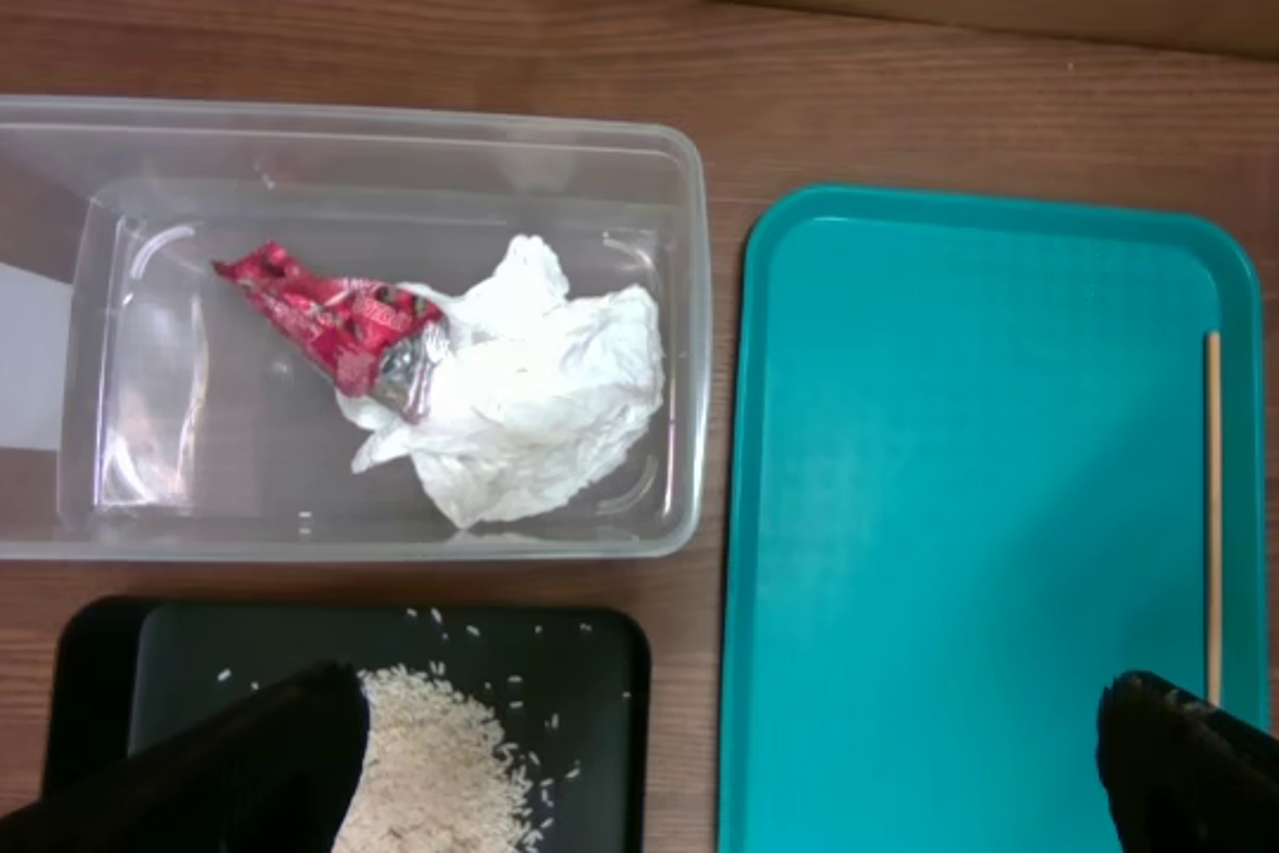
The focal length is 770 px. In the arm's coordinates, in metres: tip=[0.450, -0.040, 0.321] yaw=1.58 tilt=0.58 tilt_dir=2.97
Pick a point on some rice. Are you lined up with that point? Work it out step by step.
Rice: pixel (441, 794)
Spot straight below the gripper: (663, 558)
Gap right in the picture: about -0.110 m
Gap up in the picture: about -0.119 m
Picture right, in the arm's axes = (cos(yaw), sin(yaw)) = (cos(1.58), sin(1.58)) = (-0.009, 1.000)
Picture up, in the arm's axes = (-sin(yaw), cos(yaw)) = (-1.000, -0.009)
Move = gap right * picture right + gap up * picture up = -0.110 * (-0.009, 1.000) + (-0.119) * (-1.000, -0.009) = (0.120, -0.109) m
Goal = tip + move = (0.450, -0.040) + (0.120, -0.109) = (0.570, -0.149) m
Length of the move = sqrt(0.120^2 + (-0.109)^2) = 0.162 m
Lined up (within 0.02 m)? 0.162 >= 0.02, so no
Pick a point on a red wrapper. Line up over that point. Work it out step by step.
Red wrapper: pixel (351, 321)
Spot straight below the gripper: (663, 558)
Gap right in the picture: about -0.150 m
Gap up in the picture: about 0.112 m
Picture right, in the arm's axes = (cos(yaw), sin(yaw)) = (cos(1.58), sin(1.58)) = (-0.009, 1.000)
Picture up, in the arm's axes = (-sin(yaw), cos(yaw)) = (-1.000, -0.009)
Move = gap right * picture right + gap up * picture up = -0.150 * (-0.009, 1.000) + 0.112 * (-1.000, -0.009) = (-0.111, -0.151) m
Goal = tip + move = (0.450, -0.040) + (-0.111, -0.151) = (0.339, -0.191) m
Length of the move = sqrt((-0.111)^2 + (-0.151)^2) = 0.187 m
Already lined up (within 0.02 m)? 0.187 >= 0.02, so no
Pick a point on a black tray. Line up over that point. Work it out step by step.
Black tray: pixel (148, 652)
Spot straight below the gripper: (663, 558)
Gap right in the picture: about -0.259 m
Gap up in the picture: about -0.050 m
Picture right, in the arm's axes = (cos(yaw), sin(yaw)) = (cos(1.58), sin(1.58)) = (-0.009, 1.000)
Picture up, in the arm's axes = (-sin(yaw), cos(yaw)) = (-1.000, -0.009)
Move = gap right * picture right + gap up * picture up = -0.259 * (-0.009, 1.000) + (-0.050) * (-1.000, -0.009) = (0.052, -0.259) m
Goal = tip + move = (0.450, -0.040) + (0.052, -0.259) = (0.502, -0.299) m
Length of the move = sqrt(0.052^2 + (-0.259)^2) = 0.264 m
Already lined up (within 0.02 m)? 0.264 >= 0.02, so no
